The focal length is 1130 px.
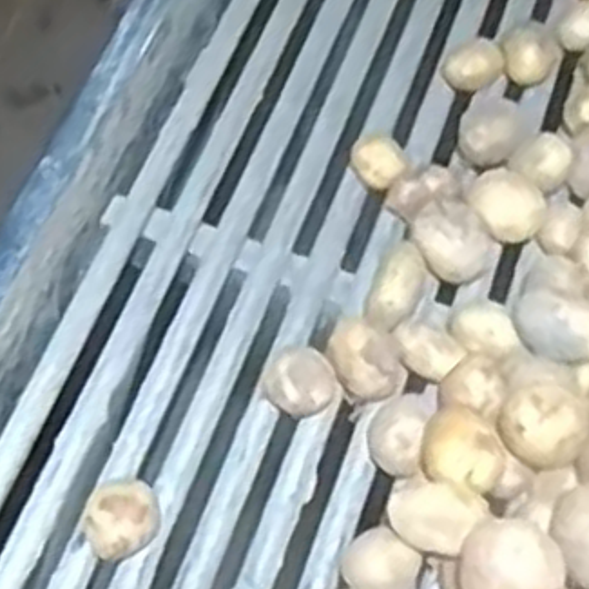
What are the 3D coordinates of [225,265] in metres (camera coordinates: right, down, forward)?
(-0.045, -0.019, 0.731)

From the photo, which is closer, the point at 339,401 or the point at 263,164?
the point at 339,401

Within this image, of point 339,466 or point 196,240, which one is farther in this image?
point 196,240

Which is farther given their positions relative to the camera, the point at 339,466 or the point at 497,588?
the point at 339,466

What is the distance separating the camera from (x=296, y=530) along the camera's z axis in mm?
631

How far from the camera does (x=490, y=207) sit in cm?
72.8

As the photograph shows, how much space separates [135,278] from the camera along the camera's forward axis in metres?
0.71

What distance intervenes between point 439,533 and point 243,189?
0.29 m

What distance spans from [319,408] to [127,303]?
14.0cm

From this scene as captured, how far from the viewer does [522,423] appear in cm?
60.8

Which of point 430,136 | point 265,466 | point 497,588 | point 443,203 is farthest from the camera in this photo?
point 430,136

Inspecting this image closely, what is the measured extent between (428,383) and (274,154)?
20.4cm

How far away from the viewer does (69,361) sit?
673mm

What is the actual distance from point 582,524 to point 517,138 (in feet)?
0.92

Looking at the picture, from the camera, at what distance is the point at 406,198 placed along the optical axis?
2.385 ft

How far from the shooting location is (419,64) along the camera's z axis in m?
0.85

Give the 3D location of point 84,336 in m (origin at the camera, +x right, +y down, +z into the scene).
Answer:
(-0.129, 0.025, 0.687)

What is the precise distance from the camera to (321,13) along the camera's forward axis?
34.02 inches

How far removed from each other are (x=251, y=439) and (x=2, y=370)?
0.15 meters

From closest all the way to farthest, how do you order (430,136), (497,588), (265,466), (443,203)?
(497,588), (265,466), (443,203), (430,136)

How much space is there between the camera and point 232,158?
2.530 ft

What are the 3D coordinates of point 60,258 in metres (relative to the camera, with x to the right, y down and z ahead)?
(-0.146, -0.023, 0.703)

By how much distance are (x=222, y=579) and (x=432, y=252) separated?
0.24 meters
